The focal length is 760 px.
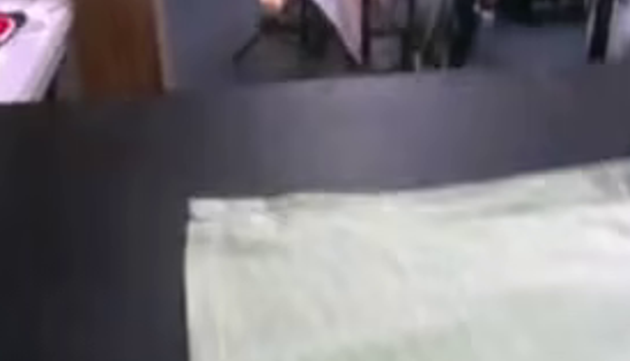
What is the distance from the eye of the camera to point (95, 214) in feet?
1.571

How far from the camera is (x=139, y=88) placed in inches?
46.42

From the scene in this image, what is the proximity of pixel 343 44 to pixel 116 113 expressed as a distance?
2755mm

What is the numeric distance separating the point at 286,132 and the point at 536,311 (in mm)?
273

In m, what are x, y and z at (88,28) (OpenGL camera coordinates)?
(-0.376, 0.249, -1.236)

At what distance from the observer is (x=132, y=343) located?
1.176ft

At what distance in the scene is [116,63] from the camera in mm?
1193

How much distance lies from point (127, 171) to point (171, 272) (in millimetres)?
146

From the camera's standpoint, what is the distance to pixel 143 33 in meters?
1.114

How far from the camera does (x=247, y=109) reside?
0.644m

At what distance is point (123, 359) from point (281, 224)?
0.145m

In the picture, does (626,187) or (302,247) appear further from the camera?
(626,187)

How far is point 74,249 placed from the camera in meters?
0.439

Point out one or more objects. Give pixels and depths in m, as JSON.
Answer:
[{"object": "shirt", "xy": [550, 313], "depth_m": 0.379}]

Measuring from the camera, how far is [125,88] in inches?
47.37

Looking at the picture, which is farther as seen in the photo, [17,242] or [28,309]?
[17,242]

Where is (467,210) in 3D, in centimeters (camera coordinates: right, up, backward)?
(9.3, -1.9, -47.6)

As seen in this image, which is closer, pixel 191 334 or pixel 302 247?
pixel 191 334
